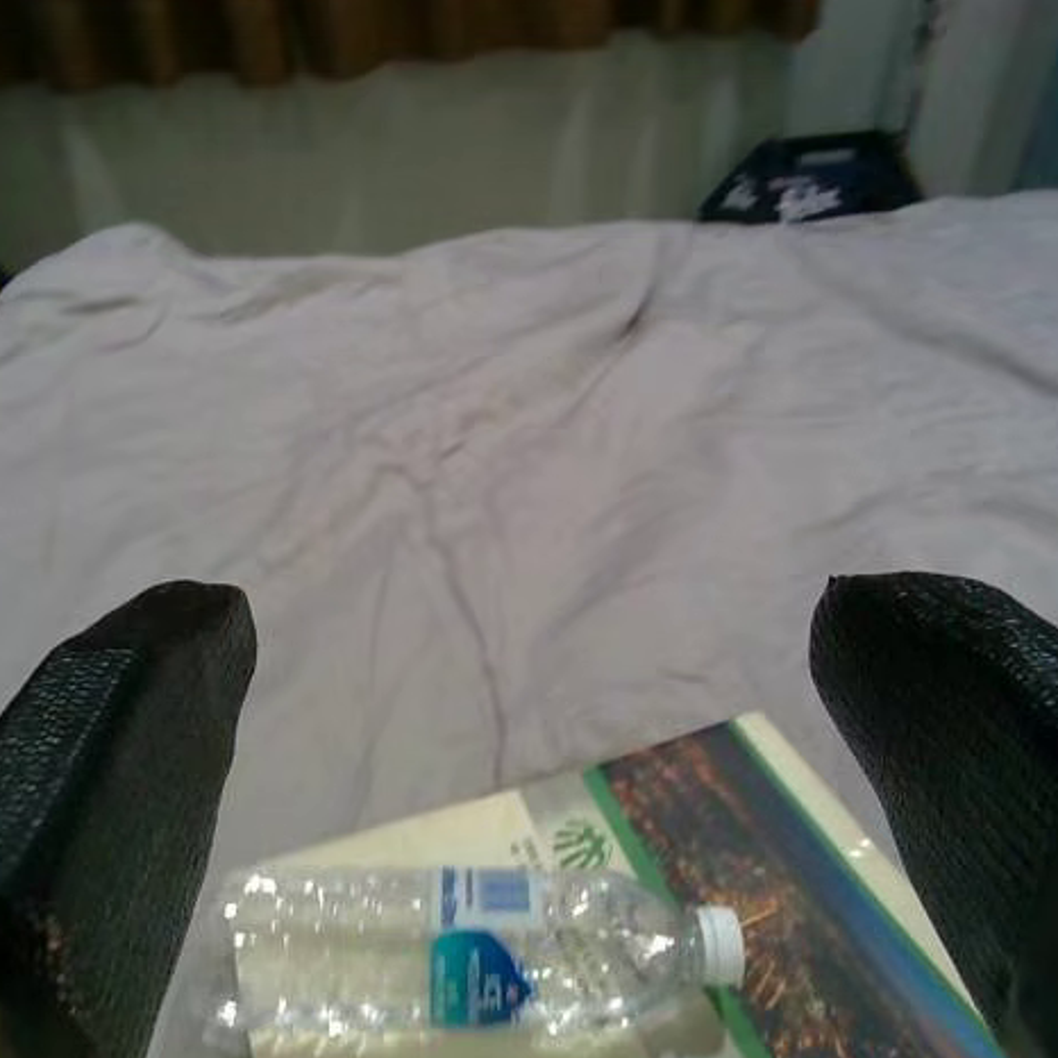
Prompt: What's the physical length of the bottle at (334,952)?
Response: 206 mm end to end.

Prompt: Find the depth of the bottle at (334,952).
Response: Looks like 364 mm.

